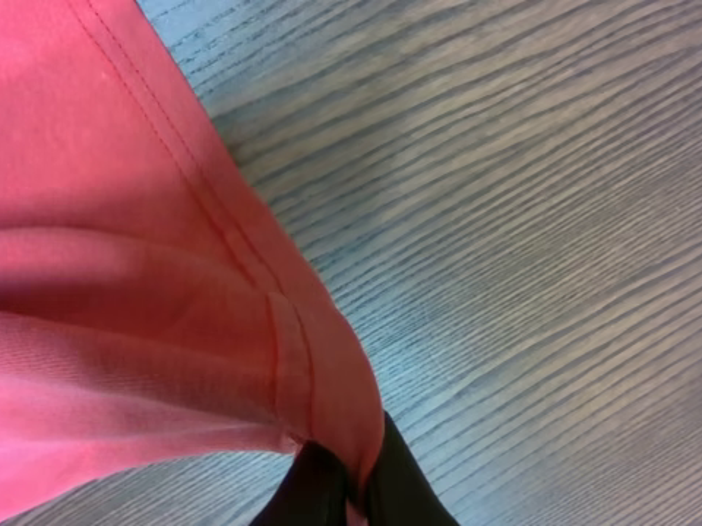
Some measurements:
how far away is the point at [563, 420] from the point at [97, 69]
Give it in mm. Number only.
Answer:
274
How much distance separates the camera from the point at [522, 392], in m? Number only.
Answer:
0.248
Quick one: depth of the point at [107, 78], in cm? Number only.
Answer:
15.9
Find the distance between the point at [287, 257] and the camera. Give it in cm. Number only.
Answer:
18.8
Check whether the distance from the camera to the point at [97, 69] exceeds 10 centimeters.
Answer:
yes
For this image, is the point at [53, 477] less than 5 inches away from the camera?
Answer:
no
